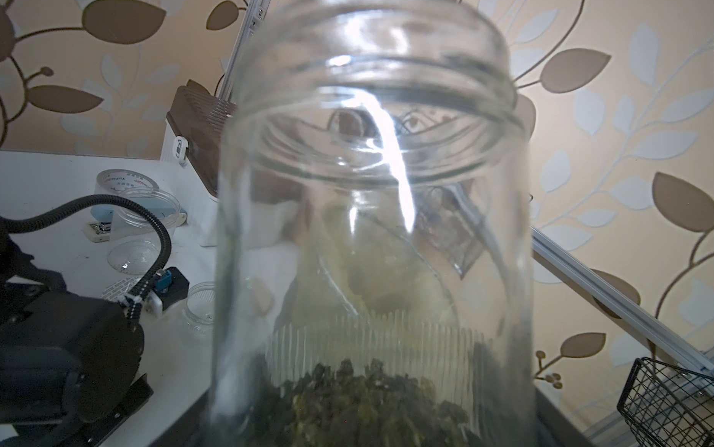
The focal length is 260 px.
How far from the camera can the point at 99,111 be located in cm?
65.0

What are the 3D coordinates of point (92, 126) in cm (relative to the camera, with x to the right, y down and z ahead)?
(-65.9, -22.6, 65.7)

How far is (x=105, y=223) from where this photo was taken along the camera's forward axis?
1.600 feet

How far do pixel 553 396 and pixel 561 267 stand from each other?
26.6 centimetres

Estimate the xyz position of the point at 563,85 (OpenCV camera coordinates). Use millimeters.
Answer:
(375, -234, 450)

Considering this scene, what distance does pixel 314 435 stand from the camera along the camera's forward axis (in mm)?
69

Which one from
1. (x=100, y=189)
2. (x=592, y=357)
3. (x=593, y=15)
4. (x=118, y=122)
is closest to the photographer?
(x=593, y=15)

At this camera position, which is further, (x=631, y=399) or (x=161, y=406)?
(x=631, y=399)

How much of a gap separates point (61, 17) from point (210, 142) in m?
0.359

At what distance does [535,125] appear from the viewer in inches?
18.76

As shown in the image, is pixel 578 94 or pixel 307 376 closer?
pixel 307 376

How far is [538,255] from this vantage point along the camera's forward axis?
49.8 cm

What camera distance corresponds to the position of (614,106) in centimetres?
42.3

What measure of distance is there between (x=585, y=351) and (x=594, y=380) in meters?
0.054

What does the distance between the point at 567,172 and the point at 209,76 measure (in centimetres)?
95.6

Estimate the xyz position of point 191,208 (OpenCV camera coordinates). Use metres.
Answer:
(-0.372, -0.031, 0.588)

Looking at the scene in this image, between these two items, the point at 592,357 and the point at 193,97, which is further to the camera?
the point at 193,97

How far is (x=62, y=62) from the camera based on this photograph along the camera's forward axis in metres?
0.558

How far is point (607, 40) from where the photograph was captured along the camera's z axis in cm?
41.6

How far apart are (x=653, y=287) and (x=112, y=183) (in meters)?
1.063

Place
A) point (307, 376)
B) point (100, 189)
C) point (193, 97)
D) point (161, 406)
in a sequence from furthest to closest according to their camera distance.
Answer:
point (193, 97), point (100, 189), point (161, 406), point (307, 376)

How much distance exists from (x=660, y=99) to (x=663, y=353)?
1.303 feet

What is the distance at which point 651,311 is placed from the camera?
1.428ft
